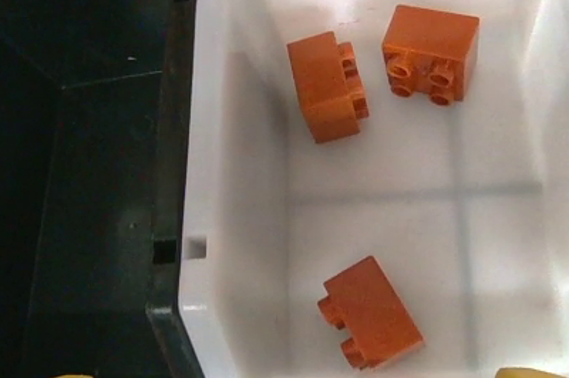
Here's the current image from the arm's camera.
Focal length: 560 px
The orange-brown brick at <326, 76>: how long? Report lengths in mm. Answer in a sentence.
The longest visible dimension of the orange-brown brick at <326, 76> is 42 mm.
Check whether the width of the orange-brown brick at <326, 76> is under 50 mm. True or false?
True.
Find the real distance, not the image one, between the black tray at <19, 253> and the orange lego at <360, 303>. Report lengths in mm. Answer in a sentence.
The orange lego at <360, 303> lies at a distance from the black tray at <19, 253> of about 152 mm.
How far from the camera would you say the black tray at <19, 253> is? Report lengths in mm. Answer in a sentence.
The black tray at <19, 253> appears at a camera distance of 243 mm.
